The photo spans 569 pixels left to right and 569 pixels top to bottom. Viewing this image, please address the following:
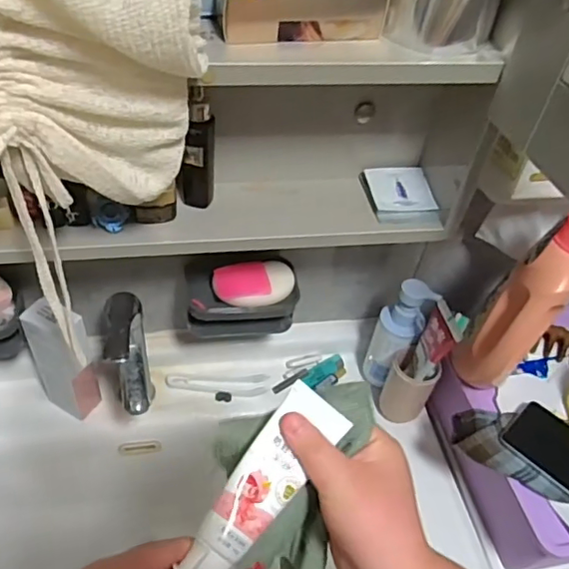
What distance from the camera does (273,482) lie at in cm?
31.9

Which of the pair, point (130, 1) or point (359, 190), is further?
point (359, 190)

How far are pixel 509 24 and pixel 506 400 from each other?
40.8 cm

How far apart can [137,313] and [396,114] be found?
346 millimetres

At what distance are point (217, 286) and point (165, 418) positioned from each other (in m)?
0.238

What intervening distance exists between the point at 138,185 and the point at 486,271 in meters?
0.592

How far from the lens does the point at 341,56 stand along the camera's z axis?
0.469m

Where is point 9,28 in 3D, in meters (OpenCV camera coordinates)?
(-0.159, -0.145, 0.328)

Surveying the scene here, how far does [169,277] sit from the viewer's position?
714 millimetres

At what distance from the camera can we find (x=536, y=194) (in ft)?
1.831

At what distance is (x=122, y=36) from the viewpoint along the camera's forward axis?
32.6 centimetres

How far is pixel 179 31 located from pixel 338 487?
27.5cm

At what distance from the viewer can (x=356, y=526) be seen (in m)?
0.307

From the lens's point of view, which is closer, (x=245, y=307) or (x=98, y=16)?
(x=98, y=16)

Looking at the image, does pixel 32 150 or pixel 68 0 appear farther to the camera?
pixel 32 150

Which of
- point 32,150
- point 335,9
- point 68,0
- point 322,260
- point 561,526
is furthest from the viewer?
point 322,260

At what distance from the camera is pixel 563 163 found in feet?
1.359

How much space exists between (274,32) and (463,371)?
17.11 inches

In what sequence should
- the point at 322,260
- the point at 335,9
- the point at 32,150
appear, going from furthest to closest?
the point at 322,260
the point at 335,9
the point at 32,150

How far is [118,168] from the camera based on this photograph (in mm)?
426

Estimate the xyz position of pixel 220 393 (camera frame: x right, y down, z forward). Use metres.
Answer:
(-0.092, 0.156, 0.760)

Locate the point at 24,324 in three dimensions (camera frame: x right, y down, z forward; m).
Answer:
(-0.297, 0.049, 0.615)

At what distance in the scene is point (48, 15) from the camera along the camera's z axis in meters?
0.323
